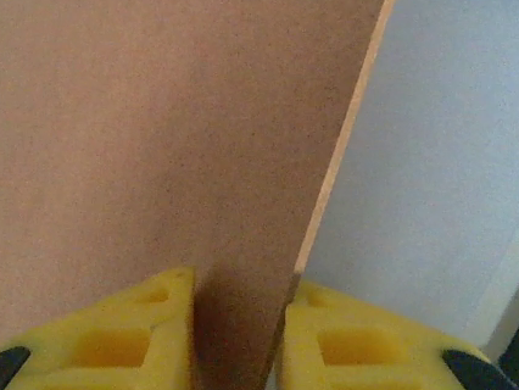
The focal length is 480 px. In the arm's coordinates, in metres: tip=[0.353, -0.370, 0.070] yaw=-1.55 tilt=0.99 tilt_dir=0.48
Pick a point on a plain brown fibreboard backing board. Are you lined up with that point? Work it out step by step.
Plain brown fibreboard backing board: pixel (145, 99)
Going straight down, the gripper lands at: (232, 299)
Offset right in the picture ≈ -0.028 m
Offset up in the picture ≈ 0.051 m
Picture right, in the arm's axes = (cos(yaw), sin(yaw)) = (cos(-1.55), sin(-1.55)) = (0.021, -1.000)
Picture up, in the arm's axes = (-sin(yaw), cos(yaw)) = (1.000, 0.021)
Move = offset right × picture right + offset up × picture up = -0.028 × (0.021, -1.000) + 0.051 × (1.000, 0.021) = (0.050, 0.029) m
Goal = tip + move = (0.353, -0.370) + (0.050, 0.029) = (0.403, -0.341) m
Distance to move = √(0.050² + 0.029²) = 0.058 m
Lined up (within 0.02 m)? 0.058 ≥ 0.02, so no
